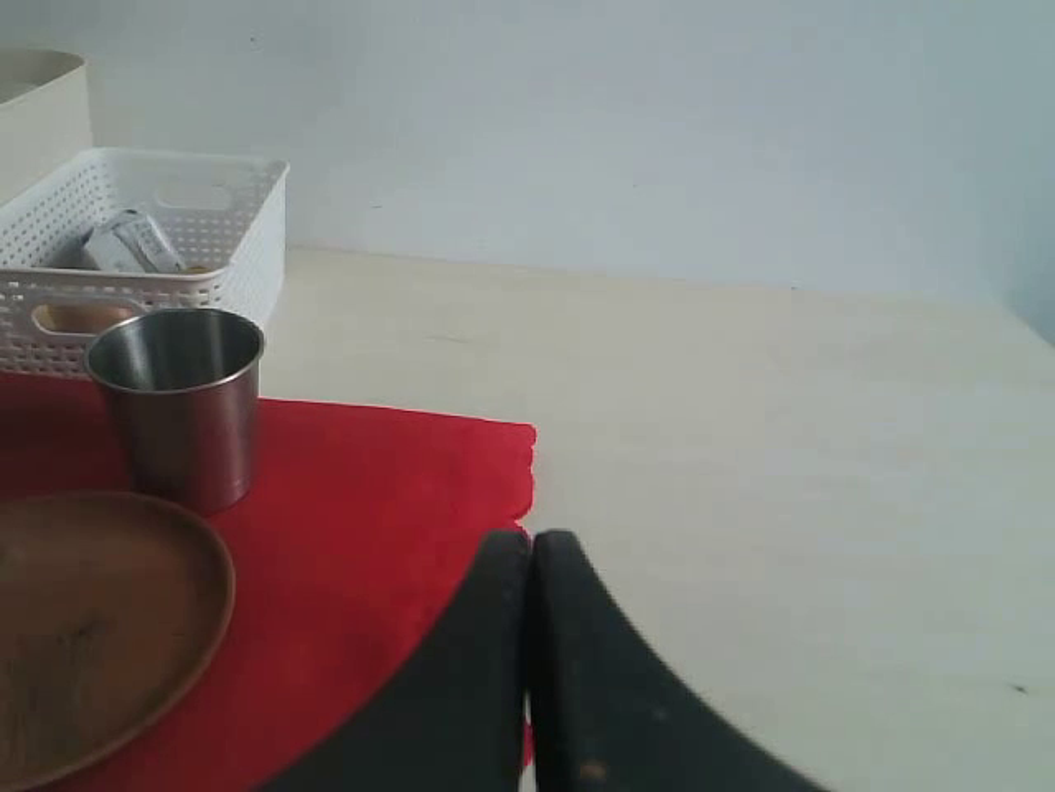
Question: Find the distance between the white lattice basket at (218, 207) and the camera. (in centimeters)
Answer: 62.4 cm

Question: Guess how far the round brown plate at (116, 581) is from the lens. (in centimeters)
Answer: 34.8 cm

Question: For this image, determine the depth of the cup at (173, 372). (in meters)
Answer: 0.414 m

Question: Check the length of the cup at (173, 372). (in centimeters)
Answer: 9.3 cm

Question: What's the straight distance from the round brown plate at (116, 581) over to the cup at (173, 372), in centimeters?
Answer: 11.0 cm

